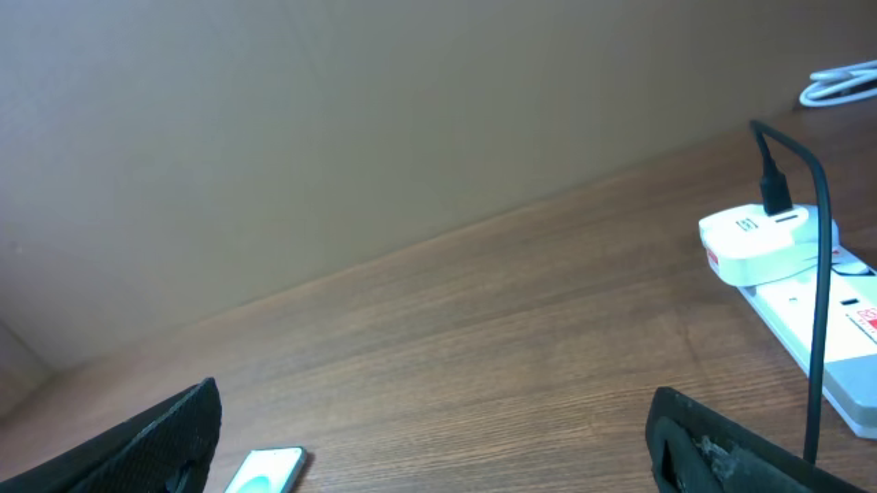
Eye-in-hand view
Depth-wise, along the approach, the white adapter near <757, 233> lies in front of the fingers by 7.6 inches.
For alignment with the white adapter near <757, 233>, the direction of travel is right.
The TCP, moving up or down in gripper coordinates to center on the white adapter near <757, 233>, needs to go 1.6 inches down.
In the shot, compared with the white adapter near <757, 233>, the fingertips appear lower.
